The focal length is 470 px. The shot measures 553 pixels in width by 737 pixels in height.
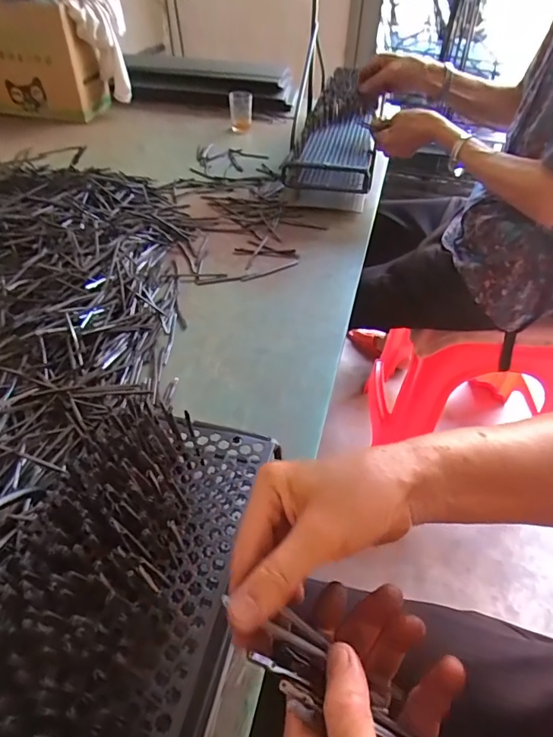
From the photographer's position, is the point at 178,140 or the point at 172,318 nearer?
the point at 172,318

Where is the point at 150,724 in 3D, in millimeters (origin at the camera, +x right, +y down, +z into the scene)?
(-63, 179, 234)

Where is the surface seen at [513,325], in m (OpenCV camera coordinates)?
(0.403, -0.073, 0.789)

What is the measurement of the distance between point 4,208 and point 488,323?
83.2cm

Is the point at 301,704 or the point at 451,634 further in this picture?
the point at 451,634

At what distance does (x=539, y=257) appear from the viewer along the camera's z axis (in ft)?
2.362

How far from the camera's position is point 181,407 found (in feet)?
1.654

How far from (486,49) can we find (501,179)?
2.179 m

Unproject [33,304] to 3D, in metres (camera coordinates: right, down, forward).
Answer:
(-0.306, -0.081, 0.587)

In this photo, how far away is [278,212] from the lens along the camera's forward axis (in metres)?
0.838

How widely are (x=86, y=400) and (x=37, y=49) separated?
1.094 meters

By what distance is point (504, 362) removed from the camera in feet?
2.846

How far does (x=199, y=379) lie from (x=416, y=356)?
52.4cm

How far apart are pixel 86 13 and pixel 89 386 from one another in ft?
3.436

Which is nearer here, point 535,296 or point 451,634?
point 451,634

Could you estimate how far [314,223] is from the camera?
82.1cm

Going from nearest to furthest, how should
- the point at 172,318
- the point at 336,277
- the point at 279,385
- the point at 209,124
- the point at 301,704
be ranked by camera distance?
the point at 301,704 < the point at 279,385 < the point at 172,318 < the point at 336,277 < the point at 209,124

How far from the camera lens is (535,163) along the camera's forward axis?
2.110 feet

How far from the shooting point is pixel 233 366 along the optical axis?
54.9 centimetres

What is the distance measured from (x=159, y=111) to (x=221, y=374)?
3.441 feet

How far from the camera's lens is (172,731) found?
23.4 centimetres

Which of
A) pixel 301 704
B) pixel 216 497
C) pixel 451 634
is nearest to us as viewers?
pixel 301 704

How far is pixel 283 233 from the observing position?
0.789m
